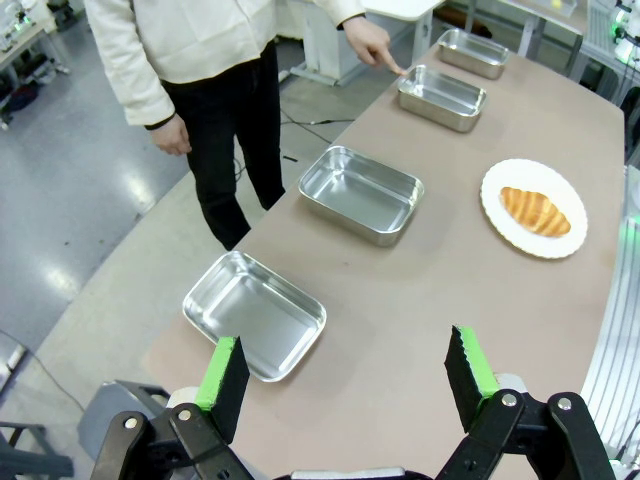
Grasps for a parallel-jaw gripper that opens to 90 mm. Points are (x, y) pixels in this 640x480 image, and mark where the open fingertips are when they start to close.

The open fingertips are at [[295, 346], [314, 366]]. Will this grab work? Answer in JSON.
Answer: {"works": true}

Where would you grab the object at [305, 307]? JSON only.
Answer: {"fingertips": [[253, 289], [278, 265]]}

